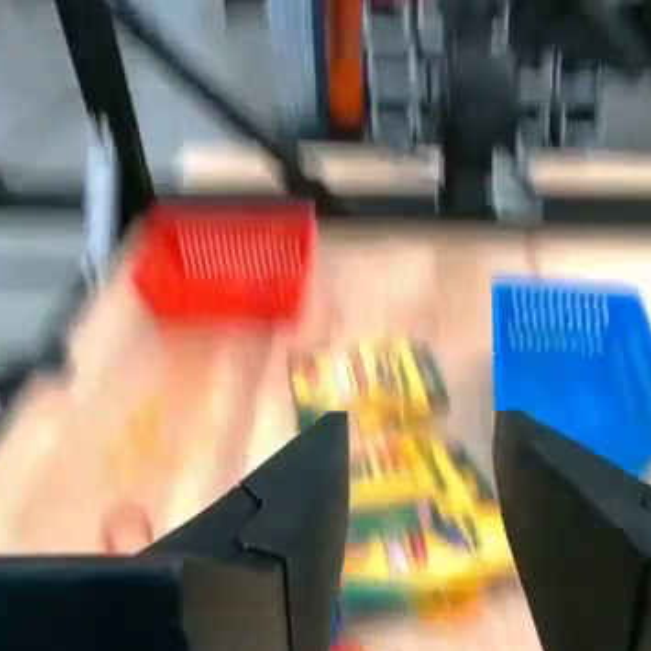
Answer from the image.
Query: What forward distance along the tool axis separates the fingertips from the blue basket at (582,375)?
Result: ~0.334 m
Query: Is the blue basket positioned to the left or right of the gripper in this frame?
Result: Right
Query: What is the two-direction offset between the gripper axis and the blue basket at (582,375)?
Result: 0.164 m to the right; 0.142 m down
